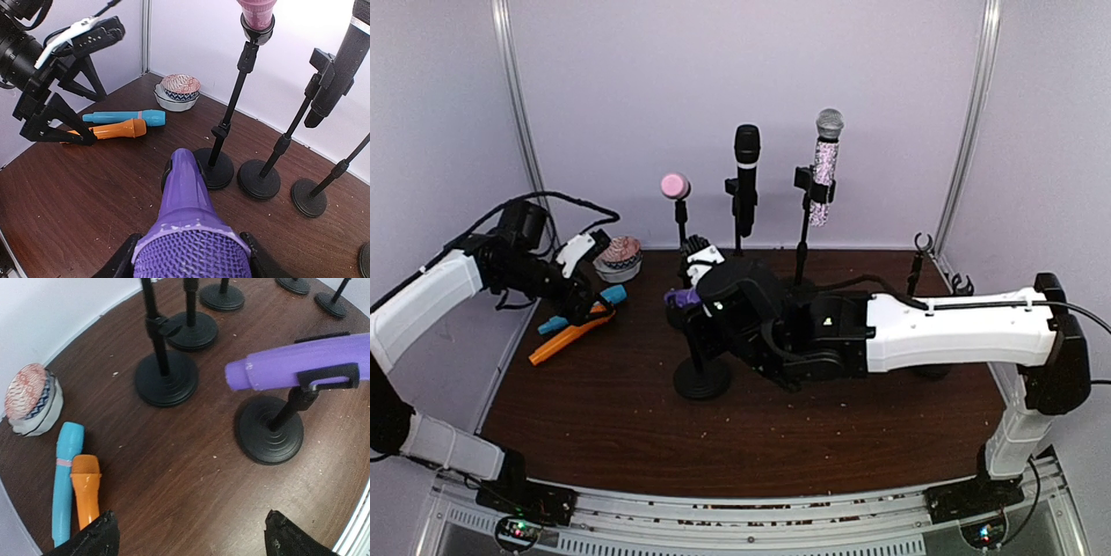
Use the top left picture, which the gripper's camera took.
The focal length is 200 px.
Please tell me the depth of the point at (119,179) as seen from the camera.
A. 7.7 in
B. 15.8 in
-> B
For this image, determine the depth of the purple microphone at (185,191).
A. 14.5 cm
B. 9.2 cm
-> B
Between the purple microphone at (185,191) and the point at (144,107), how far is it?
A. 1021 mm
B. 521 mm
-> B
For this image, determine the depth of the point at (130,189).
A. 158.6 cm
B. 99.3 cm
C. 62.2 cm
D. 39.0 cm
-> D
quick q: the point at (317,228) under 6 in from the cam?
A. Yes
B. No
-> B
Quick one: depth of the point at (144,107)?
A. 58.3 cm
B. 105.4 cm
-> A
